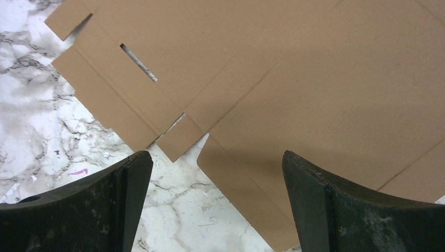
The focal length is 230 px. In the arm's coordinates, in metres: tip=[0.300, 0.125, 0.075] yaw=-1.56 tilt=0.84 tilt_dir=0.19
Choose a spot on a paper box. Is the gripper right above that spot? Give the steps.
Paper box: pixel (293, 78)
Going straight down, the gripper lands at: (231, 144)
Gap right in the image ~ 0.055 m
Gap up in the image ~ 0.057 m
Image right, in the arm's axes = (cos(yaw), sin(yaw)) = (cos(-1.56), sin(-1.56)) = (0.011, -1.000)
Image up, in the arm's axes = (-sin(yaw), cos(yaw)) = (1.000, 0.011)
Move = gap right * image right + gap up * image up = 0.055 * (0.011, -1.000) + 0.057 * (1.000, 0.011) = (0.058, -0.054) m
Goal = tip + move = (0.300, 0.125) + (0.058, -0.054) = (0.358, 0.071) m
Distance to move = sqrt(0.058**2 + (-0.054)**2) = 0.079 m
Lined up (within 0.02 m)? 0.079 >= 0.02, so no
